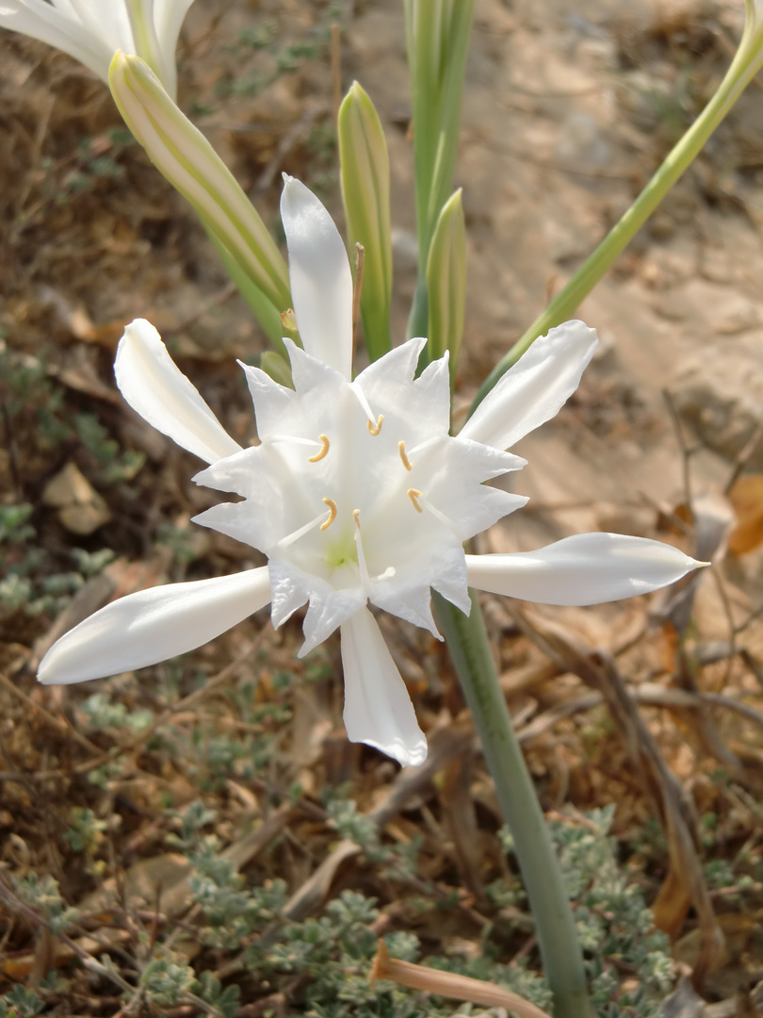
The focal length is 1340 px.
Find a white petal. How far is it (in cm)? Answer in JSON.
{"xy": [582, 570], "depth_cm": 23.5}
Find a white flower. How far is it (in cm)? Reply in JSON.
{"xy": [354, 499], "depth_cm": 24.3}
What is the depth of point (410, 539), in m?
0.239
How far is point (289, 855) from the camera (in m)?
0.349
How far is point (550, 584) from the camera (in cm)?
23.7
